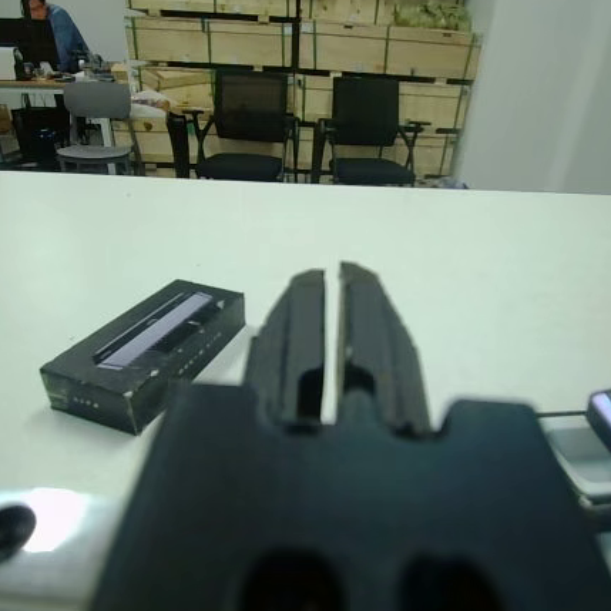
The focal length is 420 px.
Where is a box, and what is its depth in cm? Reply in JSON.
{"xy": [111, 379], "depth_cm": 19.9}
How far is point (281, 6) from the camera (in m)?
1.985
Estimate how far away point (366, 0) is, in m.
1.999
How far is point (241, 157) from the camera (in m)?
2.003
